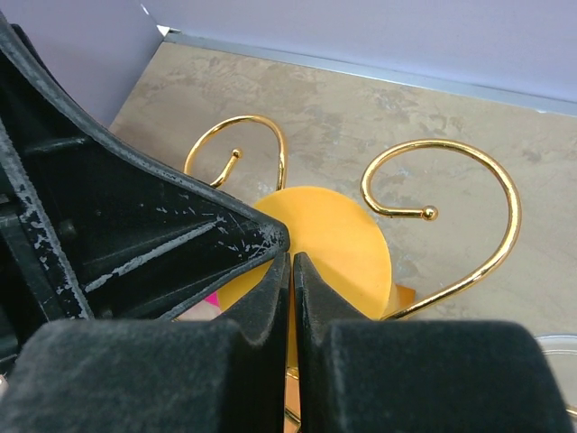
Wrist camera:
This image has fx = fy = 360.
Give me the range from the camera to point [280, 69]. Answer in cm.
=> around 61.4 cm
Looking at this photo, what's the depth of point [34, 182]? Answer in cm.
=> around 9.1 cm
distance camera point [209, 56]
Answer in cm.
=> around 67.5 cm
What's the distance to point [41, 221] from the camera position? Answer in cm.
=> around 9.0 cm
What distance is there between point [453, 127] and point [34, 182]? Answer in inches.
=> around 20.1 in
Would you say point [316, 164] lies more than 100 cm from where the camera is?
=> no
